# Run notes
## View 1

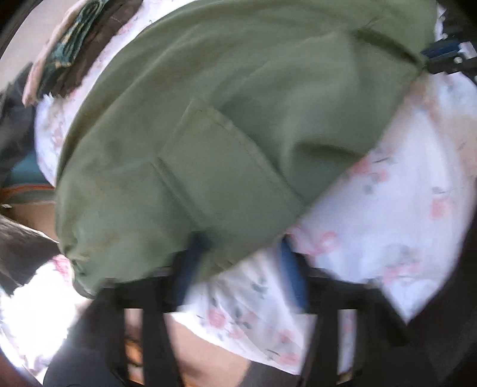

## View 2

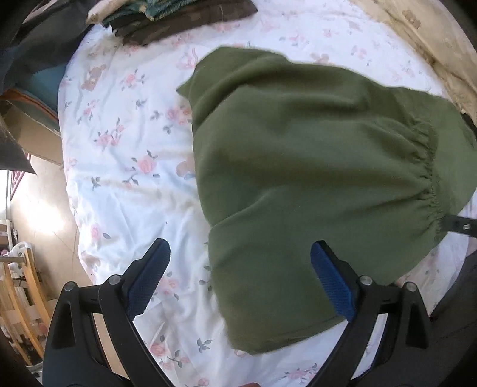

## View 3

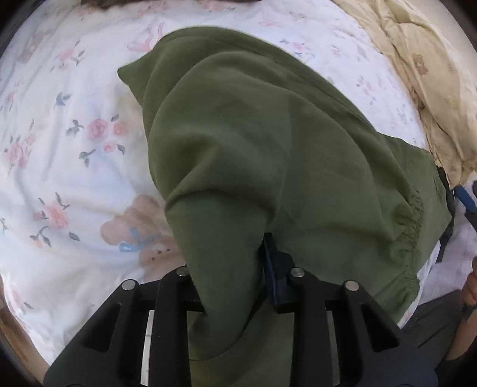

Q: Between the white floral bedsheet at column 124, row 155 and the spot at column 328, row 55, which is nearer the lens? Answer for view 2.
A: the white floral bedsheet at column 124, row 155
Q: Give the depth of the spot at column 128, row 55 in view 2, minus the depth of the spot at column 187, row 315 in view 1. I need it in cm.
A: 7.3 centimeters
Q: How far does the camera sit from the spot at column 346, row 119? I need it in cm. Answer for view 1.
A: 8.4 centimeters
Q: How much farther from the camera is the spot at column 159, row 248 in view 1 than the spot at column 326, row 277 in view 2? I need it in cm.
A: 4.1 centimeters
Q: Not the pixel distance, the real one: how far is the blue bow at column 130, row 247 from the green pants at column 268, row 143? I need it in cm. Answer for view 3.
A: 10.4 centimeters
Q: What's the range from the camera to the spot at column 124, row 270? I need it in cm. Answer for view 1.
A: 12.9 centimeters
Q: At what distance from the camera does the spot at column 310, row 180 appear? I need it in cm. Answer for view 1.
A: 9.7 centimeters
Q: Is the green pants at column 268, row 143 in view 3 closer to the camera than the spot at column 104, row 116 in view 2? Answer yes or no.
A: yes
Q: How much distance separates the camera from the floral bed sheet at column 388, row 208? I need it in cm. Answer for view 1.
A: 9.4 centimeters
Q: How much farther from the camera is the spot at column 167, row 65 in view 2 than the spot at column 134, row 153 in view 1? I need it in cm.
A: 8.3 centimeters
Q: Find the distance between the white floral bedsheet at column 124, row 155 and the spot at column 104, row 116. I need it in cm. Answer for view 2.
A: 8.9 centimeters
